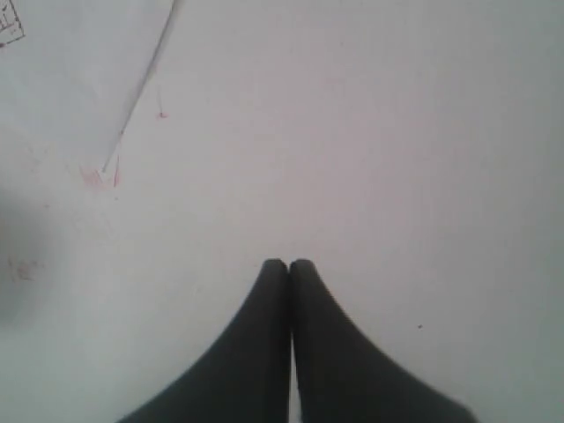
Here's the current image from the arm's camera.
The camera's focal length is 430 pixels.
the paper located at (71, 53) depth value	21.7 centimetres
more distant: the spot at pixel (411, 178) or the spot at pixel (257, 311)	The spot at pixel (411, 178)
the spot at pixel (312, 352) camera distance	7.6 centimetres
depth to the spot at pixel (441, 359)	22.0 centimetres
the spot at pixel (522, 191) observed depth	20.4 centimetres
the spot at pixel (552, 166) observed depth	20.1 centimetres
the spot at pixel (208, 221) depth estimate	22.4 centimetres
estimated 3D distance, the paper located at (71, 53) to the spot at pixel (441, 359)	23.9 centimetres
